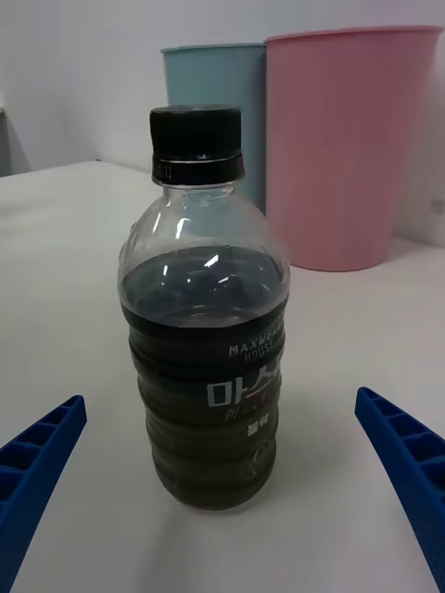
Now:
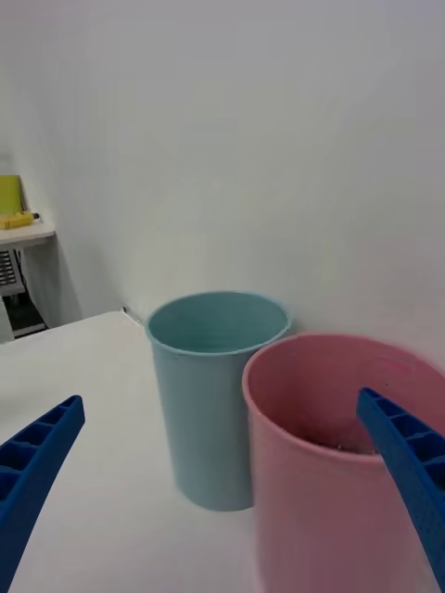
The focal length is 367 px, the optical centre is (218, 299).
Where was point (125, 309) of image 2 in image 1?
[98, 161]
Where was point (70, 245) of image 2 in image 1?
[25, 114]
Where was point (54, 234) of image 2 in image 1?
[2, 112]
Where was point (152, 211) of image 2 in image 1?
[131, 19]
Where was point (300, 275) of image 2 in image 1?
[295, 18]
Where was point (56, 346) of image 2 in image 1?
[36, 181]
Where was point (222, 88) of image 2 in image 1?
out of view
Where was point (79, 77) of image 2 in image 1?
out of view
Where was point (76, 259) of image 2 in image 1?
[33, 130]
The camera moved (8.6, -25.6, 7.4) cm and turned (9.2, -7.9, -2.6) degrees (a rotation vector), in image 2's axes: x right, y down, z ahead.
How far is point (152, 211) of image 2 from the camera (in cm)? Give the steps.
In image 1: (131, 19)
Lens distortion: too large to triangulate
Estimated depth ≈ 71.6 cm
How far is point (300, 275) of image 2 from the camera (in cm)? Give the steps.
In image 1: (295, 18)
Lens distortion: too large to triangulate
Estimated depth ≈ 43.0 cm
